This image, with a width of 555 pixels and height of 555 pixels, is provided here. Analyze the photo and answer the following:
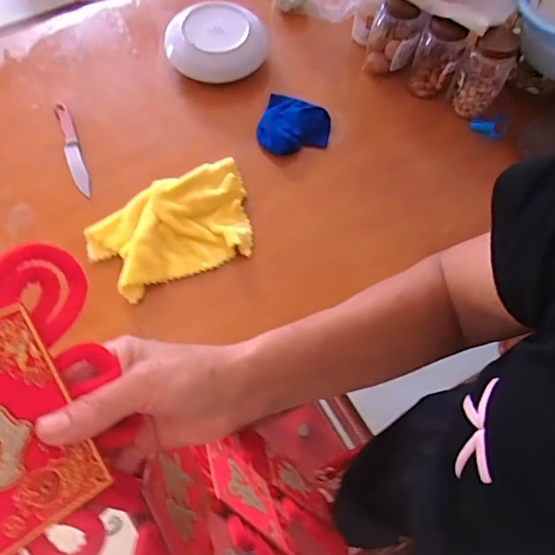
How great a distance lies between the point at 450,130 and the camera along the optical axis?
874 millimetres

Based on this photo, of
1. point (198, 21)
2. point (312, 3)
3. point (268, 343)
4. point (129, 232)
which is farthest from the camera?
point (312, 3)

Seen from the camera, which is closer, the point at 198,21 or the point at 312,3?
the point at 198,21

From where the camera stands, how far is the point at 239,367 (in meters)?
0.316

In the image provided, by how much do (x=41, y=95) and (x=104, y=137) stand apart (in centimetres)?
15.2

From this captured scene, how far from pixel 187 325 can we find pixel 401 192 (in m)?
0.409

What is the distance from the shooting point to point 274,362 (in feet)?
1.078

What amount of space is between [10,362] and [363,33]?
87.4 cm

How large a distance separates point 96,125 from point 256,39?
0.312 m

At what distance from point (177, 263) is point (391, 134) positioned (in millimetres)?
438

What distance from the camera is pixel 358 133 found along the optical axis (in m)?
0.865

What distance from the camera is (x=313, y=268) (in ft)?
2.579

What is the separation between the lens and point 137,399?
0.293 m

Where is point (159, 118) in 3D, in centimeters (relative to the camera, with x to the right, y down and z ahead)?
(-20.5, -27.5, 86.7)

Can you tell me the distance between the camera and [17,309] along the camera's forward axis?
28.7 cm

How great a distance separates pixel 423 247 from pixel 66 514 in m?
0.650

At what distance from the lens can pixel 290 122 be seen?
0.849 meters

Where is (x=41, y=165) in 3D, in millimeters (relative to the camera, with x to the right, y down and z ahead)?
(-379, -180, 804)

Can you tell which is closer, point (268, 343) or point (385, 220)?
point (268, 343)

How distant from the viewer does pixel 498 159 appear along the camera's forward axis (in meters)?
0.828

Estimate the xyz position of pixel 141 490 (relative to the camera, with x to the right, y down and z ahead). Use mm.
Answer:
(-89, 139, 326)

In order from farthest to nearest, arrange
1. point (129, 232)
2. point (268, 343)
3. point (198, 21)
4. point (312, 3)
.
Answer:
point (312, 3) → point (198, 21) → point (129, 232) → point (268, 343)

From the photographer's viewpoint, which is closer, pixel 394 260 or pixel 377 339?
pixel 377 339
